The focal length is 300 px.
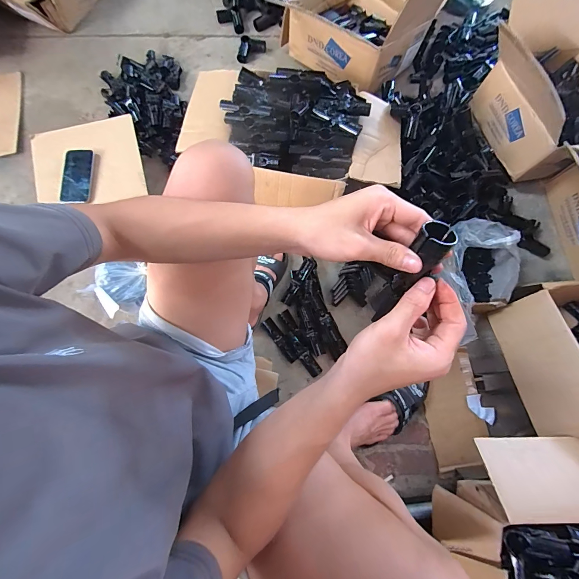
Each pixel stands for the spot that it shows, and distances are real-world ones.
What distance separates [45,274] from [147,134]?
2.555 ft

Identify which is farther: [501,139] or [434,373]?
[501,139]

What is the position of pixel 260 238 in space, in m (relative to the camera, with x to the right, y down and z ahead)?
(-0.030, -0.052, 0.307)

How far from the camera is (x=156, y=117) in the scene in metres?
0.87

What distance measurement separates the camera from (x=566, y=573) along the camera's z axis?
0.45m

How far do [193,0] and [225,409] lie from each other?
4.358 feet

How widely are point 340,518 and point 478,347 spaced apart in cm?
65.3

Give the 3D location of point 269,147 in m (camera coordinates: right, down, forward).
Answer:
(-0.049, -0.350, 0.736)

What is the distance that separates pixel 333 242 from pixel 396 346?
10.7cm

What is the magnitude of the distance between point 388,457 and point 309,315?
394 millimetres

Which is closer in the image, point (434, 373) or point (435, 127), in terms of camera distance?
point (434, 373)

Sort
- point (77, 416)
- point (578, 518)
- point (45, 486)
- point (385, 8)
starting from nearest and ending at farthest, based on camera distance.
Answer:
point (45, 486)
point (77, 416)
point (578, 518)
point (385, 8)

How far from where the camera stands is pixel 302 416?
29.4cm

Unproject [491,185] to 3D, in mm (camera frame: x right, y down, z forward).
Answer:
(560, -287, 822)

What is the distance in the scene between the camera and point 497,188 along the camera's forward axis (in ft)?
2.79

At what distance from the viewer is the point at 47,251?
0.874 feet

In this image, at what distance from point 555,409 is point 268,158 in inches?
33.64

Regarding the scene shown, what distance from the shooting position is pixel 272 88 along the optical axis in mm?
759

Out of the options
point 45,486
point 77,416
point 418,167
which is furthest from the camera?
point 418,167

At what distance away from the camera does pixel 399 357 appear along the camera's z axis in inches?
10.22

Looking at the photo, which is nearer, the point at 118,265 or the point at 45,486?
the point at 45,486

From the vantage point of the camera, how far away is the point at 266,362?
0.66 metres

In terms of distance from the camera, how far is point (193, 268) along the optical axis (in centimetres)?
43.1
